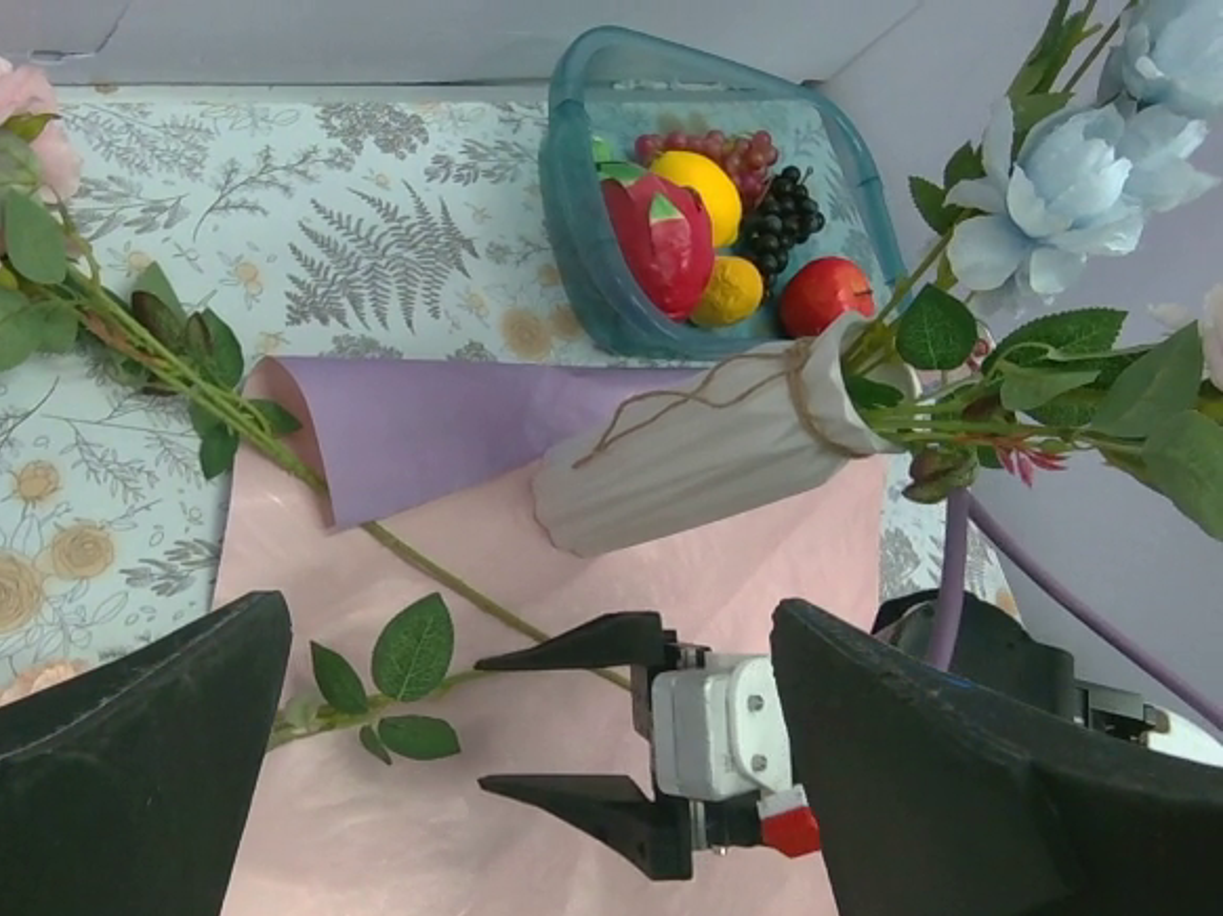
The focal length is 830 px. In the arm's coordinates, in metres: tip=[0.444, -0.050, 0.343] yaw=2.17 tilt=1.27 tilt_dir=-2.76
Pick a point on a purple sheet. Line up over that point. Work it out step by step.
Purple sheet: pixel (412, 431)
Where the gripper would land: (168, 721)
Gap right in the image ≈ 0.106 m
Gap up in the image ≈ 0.170 m
Image right, in the arm's axes = (cos(yaw), sin(yaw)) = (cos(2.17), sin(2.17)) = (-0.564, 0.826)
Image up, in the arm's axes = (-sin(yaw), cos(yaw)) = (-0.826, -0.564)
Move = gap right · image right + gap up · image up = 0.106 · (-0.564, 0.826) + 0.170 · (-0.826, -0.564) = (-0.200, -0.008) m
Target = tip + move = (0.444, -0.050) + (-0.200, -0.008) = (0.244, -0.058) m
Distance to move = √((-0.200)² + (-0.008)²) = 0.200 m
Lined up to begin with (within 0.02 m)? 0.200 ≥ 0.02, so no
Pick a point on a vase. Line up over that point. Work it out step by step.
Vase: pixel (698, 452)
Where the gripper would land: (168, 721)
Gap right in the image ≈ 0.212 m
Gap up in the image ≈ 0.137 m
Image right, in the arm's axes = (cos(yaw), sin(yaw)) = (cos(2.17), sin(2.17)) = (-0.564, 0.826)
Image up, in the arm's axes = (-sin(yaw), cos(yaw)) = (-0.826, -0.564)
Move = gap right · image right + gap up · image up = 0.212 · (-0.564, 0.826) + 0.137 · (-0.826, -0.564) = (-0.233, 0.098) m
Target = tip + move = (0.444, -0.050) + (-0.233, 0.098) = (0.211, 0.048) m
Distance to move = √((-0.233)² + 0.098²) = 0.253 m
Lined up to begin with (within 0.02 m)? 0.253 ≥ 0.02, so no
